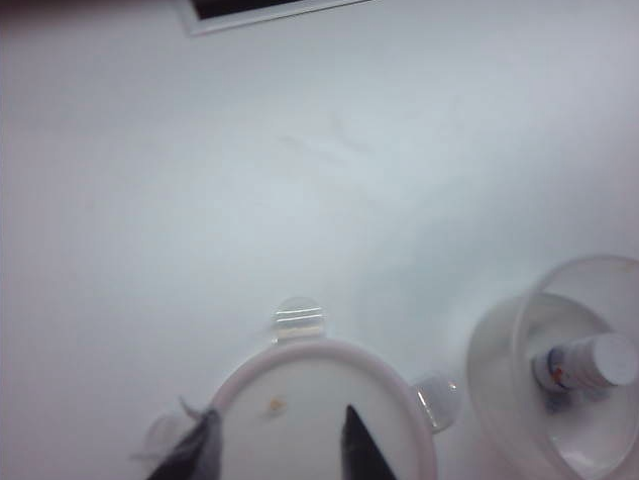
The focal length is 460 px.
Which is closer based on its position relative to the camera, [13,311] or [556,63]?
[13,311]

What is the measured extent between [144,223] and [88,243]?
3.7cm

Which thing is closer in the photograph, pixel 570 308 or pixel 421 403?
pixel 421 403

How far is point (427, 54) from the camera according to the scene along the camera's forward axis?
0.42 meters

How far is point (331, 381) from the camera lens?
1.014 feet

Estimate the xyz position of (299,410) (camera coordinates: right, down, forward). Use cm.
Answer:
(-1.3, 11.1, 30.0)

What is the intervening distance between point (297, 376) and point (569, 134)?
0.33 m

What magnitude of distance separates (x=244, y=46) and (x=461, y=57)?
20.1 cm

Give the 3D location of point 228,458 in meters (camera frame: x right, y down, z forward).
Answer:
(-0.056, 0.134, 0.283)

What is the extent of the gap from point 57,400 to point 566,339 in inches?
14.10

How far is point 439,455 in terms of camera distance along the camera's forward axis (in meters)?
0.31

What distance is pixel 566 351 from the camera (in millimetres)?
307

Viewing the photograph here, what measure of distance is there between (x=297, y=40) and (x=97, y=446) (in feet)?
1.11

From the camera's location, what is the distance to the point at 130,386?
0.948ft

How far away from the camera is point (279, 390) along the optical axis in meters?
0.30

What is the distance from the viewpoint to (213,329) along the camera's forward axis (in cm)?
30.9

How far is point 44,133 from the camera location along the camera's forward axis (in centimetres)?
33.0

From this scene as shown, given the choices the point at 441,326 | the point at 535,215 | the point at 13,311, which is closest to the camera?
the point at 13,311

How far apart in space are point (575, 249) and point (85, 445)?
1.272 ft

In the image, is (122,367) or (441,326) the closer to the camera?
(122,367)

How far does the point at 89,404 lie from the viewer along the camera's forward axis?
28.2cm

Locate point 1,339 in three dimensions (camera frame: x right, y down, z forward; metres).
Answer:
(-0.195, 0.061, 0.284)

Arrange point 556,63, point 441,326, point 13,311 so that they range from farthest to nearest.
point 556,63 > point 441,326 > point 13,311
